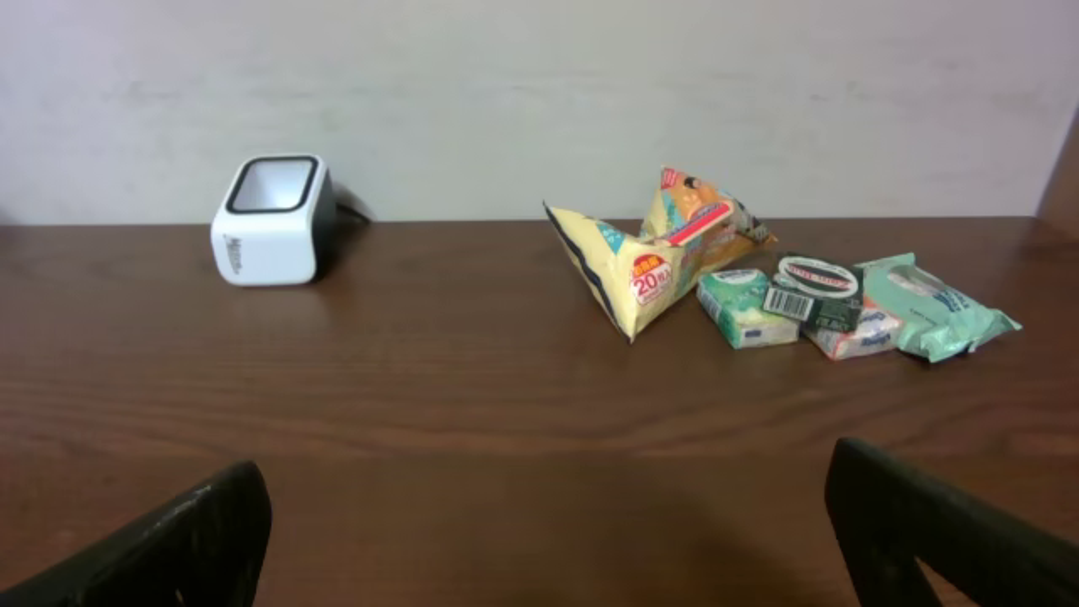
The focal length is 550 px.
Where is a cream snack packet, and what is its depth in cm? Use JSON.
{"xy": [643, 270], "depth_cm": 41.3}
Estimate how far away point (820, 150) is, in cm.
56.2
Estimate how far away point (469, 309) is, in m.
0.461
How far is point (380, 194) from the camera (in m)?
0.595
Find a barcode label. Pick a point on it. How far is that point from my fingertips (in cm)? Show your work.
Where the fingertips would meet: pixel (533, 502), depth ≈ 9.5 cm
Barcode label: pixel (788, 304), depth ≈ 39.3 cm
Forward = object depth - fingertip depth = 39.3 - 9.5 = 29.8 cm
Right of the fingertips ≈ 18.3 cm
Down from the fingertips ≈ -3.3 cm
Total distance = √(forward² + right² + down²) = √(29.8² + 18.3² + (-3.3)²) = 35.1 cm
